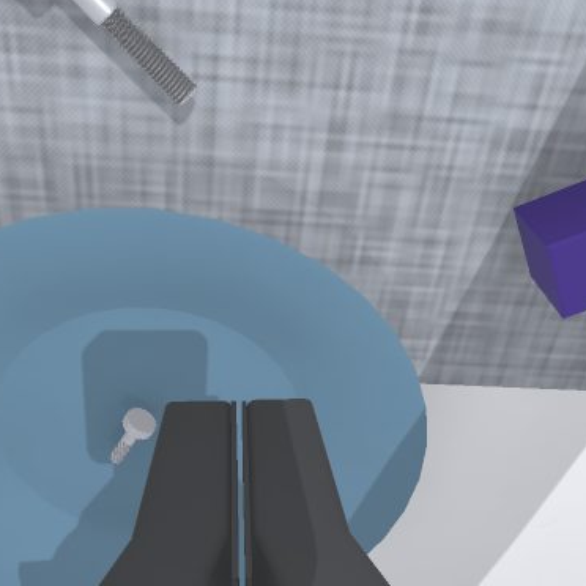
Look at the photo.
the bolt at pixel (129, 37) vs the bolt at pixel (136, 429) nearest fingers - The bolt at pixel (129, 37).
the plate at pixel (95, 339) lateral side vs the fingertips - Left.
sideways and up-down gripper shift to the spot at pixel (100, 473) - 2in to the left / 5in down.
the spot at pixel (307, 370) L/R of the jaws - Right.
gripper advance to level with the plate - 5in.
